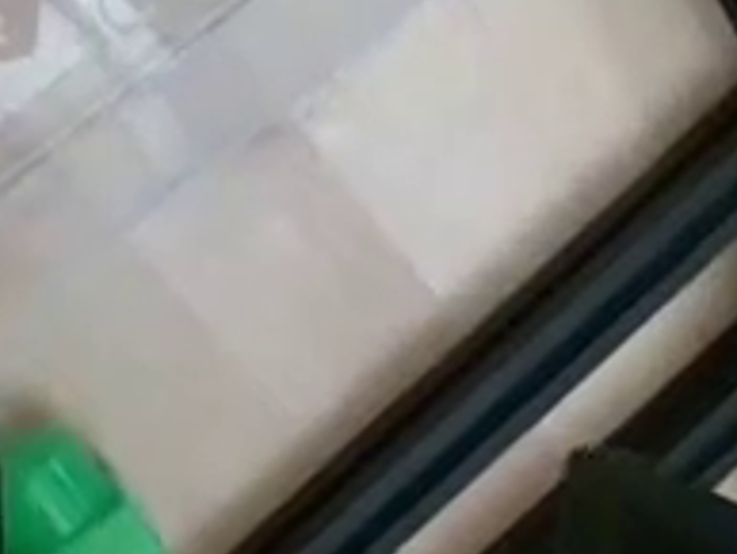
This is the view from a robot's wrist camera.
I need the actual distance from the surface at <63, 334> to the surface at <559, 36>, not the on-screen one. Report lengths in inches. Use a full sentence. The real-world distance between the surface at <63, 334> and the surface at <559, 36> is approximately 5.4 inches.
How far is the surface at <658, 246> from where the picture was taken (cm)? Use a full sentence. The distance from the camera to the surface at <658, 246> is 31.4 centimeters.
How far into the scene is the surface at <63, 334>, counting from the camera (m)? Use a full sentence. The surface at <63, 334> sits 0.277 meters from the camera.
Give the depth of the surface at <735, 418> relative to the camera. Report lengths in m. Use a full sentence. The surface at <735, 418> has a depth from the camera of 0.338 meters.
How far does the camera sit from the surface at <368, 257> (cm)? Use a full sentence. The surface at <368, 257> appears at a camera distance of 30.4 centimeters.
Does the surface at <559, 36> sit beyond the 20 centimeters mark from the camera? yes
